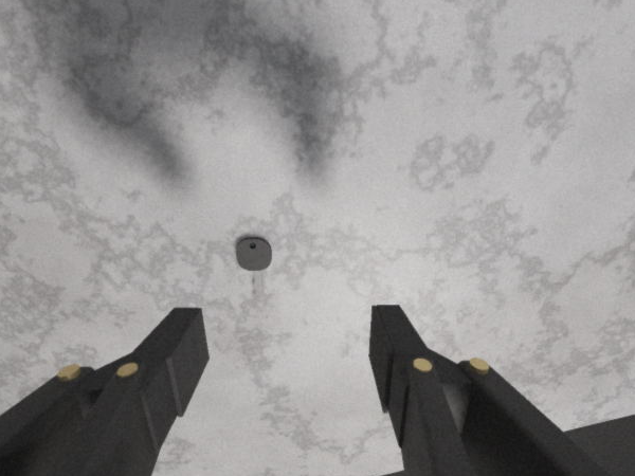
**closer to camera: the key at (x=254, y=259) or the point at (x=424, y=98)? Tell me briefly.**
Closer: the point at (x=424, y=98)

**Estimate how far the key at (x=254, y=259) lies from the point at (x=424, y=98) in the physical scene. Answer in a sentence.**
They're about 5.1 inches apart.

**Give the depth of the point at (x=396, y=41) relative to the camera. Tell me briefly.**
Depth: 5.8 inches.

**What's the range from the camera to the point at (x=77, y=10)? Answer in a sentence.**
That's 5.4 inches.

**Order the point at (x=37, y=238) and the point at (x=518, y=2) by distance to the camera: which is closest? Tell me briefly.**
Should be the point at (x=518, y=2).

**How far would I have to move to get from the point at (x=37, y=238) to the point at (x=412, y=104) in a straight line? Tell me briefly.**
approx 8.9 inches

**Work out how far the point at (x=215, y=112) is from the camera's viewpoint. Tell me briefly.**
Roughly 6.1 inches from the viewpoint.

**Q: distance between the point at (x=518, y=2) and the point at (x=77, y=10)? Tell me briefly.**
Just about 8.0 inches.

